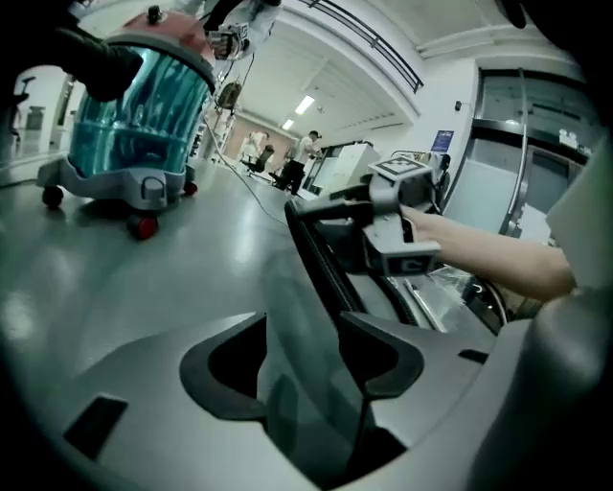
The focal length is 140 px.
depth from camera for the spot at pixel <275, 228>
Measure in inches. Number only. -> 20.4
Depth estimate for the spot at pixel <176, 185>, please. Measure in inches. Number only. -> 10.4
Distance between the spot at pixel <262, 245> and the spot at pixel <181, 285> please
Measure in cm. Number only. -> 22.2
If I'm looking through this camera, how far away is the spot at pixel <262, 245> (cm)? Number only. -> 37.0
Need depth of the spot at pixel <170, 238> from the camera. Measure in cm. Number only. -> 22.1
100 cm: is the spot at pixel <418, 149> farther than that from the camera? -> Yes
